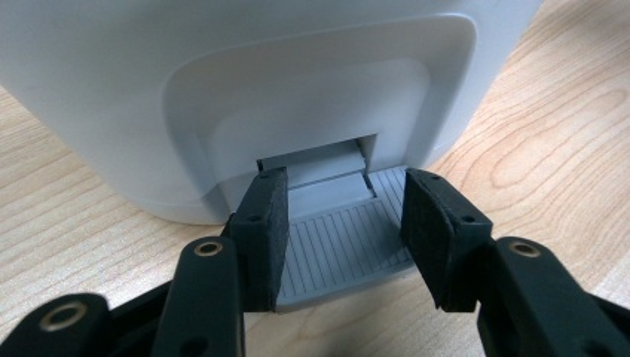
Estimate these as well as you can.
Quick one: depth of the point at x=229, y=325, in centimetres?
5.2 cm
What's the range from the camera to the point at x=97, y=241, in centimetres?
14.0 cm
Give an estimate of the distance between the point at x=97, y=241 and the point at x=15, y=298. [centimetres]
3.3 cm
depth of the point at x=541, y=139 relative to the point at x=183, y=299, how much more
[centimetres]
14.7 cm
